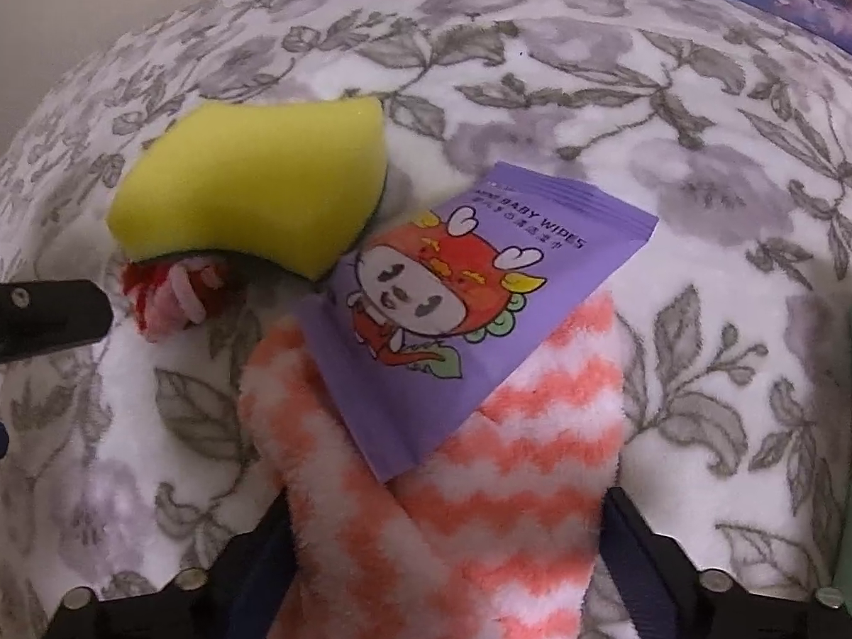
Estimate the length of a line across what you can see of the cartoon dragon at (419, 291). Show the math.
Real size: about 5.0 cm
Edges: (351, 318), (531, 247)
Apparent size = sqrt((531 - 351)^2 + (318 - 247)^2) = 193 px
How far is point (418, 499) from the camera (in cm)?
9.9
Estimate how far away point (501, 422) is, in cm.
11.2
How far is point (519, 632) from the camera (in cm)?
9.4
